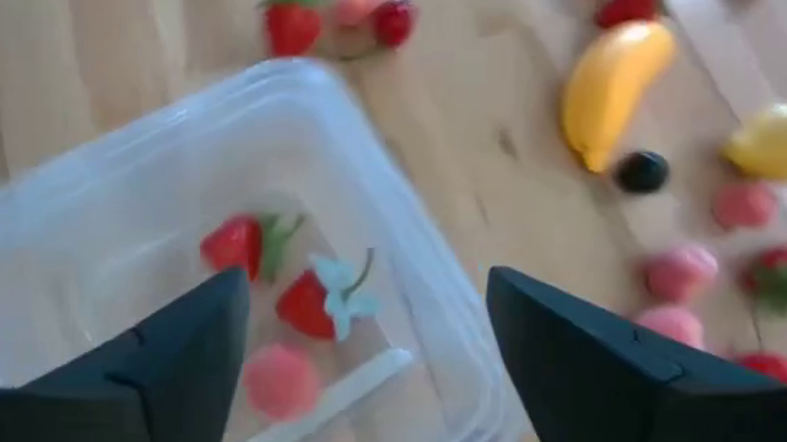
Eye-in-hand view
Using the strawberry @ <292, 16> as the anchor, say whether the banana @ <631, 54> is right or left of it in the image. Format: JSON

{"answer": "right"}

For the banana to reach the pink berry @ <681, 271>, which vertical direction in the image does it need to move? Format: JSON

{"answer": "down"}

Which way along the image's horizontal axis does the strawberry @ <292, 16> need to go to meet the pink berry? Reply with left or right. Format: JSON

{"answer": "right"}

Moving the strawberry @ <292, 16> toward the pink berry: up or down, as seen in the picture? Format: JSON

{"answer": "down"}

